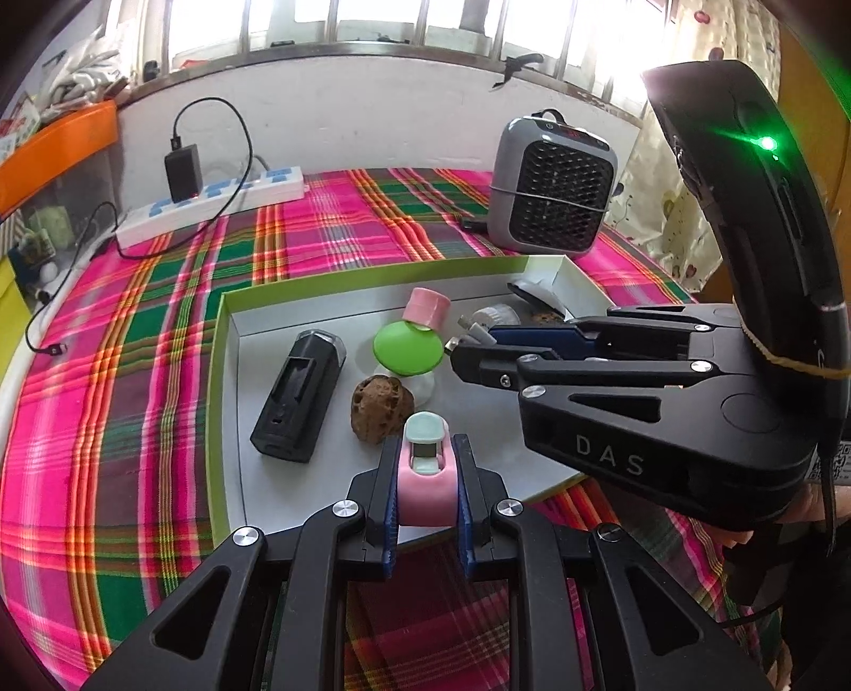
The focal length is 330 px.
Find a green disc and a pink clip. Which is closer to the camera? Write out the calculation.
Green disc: pixel (406, 348), depth ≈ 15.0 cm
Pink clip: pixel (426, 493), depth ≈ 9.2 cm
Compare the depths: 9.2 < 15.0
Closer to the camera: pink clip
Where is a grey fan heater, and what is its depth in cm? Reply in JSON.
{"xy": [553, 171], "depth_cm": 22.7}
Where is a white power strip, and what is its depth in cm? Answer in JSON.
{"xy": [164, 217], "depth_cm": 26.1}
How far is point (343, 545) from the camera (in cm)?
6.8
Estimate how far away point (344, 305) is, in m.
0.194
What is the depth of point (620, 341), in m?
0.126
